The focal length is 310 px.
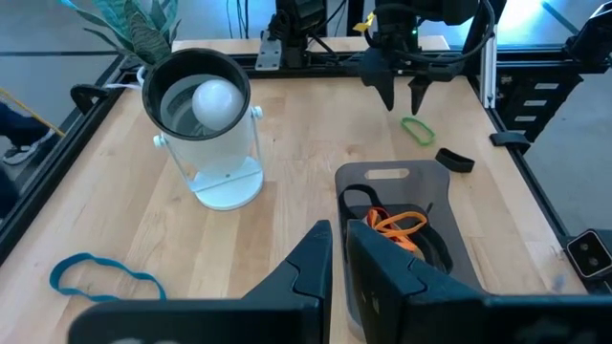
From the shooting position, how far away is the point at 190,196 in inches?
18.05

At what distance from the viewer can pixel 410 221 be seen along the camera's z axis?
41.1 centimetres

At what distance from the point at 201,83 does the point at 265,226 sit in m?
0.199

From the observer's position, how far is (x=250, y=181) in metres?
0.460

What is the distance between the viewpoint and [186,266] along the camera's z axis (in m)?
0.386

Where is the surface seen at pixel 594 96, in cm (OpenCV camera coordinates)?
(181.8, -49.8, 195.1)

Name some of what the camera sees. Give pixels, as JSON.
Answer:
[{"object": "white cup", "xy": [203, 129]}, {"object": "blue band", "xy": [100, 275]}]

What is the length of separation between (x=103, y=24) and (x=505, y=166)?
0.646 meters

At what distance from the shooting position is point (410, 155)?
1.650 ft

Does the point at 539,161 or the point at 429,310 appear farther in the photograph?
the point at 539,161

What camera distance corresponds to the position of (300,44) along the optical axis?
0.628 meters

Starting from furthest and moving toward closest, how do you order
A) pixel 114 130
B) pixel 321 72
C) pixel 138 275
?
pixel 321 72 > pixel 114 130 > pixel 138 275

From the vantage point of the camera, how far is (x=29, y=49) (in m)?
2.699

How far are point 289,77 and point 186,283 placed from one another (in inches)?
17.98

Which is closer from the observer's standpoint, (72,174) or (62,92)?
(72,174)

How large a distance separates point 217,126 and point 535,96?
2.314 feet

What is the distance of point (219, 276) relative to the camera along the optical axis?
37.7cm

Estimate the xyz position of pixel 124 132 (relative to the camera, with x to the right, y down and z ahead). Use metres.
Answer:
(-0.333, -0.078, 0.557)
